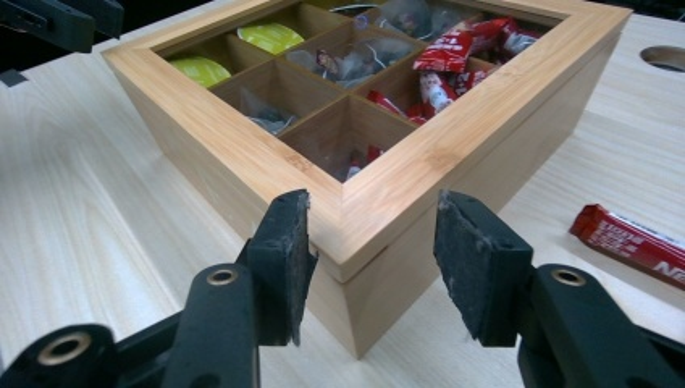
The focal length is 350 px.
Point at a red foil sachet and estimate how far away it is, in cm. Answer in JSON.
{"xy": [613, 235], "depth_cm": 18.0}
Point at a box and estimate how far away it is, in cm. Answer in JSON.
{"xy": [479, 149], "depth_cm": 13.6}
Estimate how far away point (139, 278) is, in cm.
21.0
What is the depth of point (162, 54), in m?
0.232
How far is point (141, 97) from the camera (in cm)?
20.3
